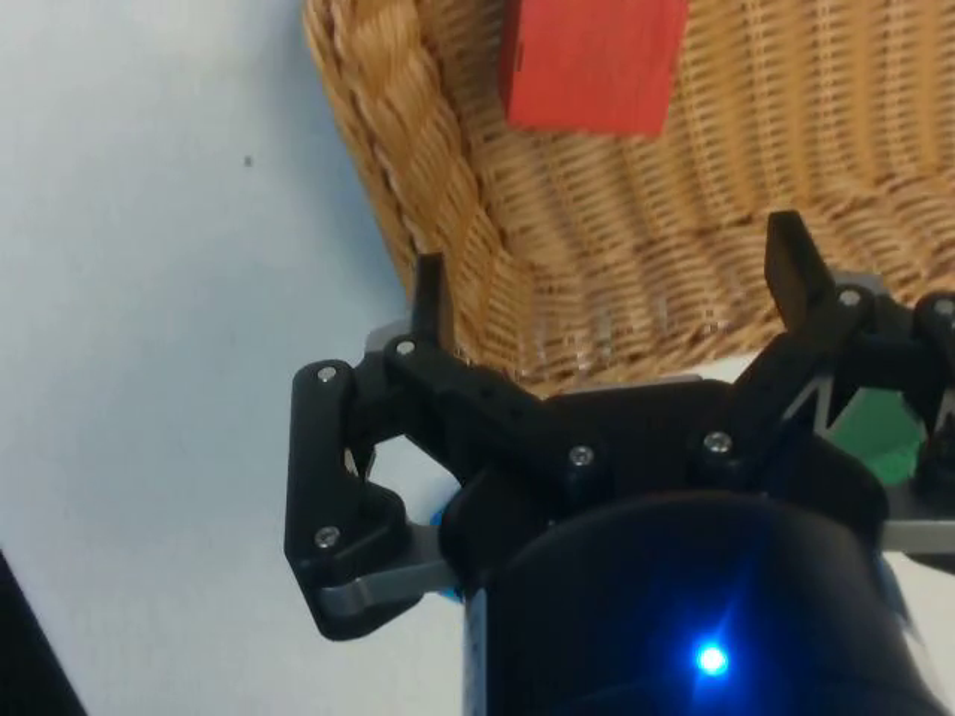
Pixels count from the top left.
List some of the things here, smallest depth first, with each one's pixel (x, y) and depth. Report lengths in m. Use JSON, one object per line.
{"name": "red block", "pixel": [593, 66], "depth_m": 0.274}
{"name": "wicker basket", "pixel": [573, 260], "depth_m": 0.373}
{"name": "green object", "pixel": [878, 428], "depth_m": 0.415}

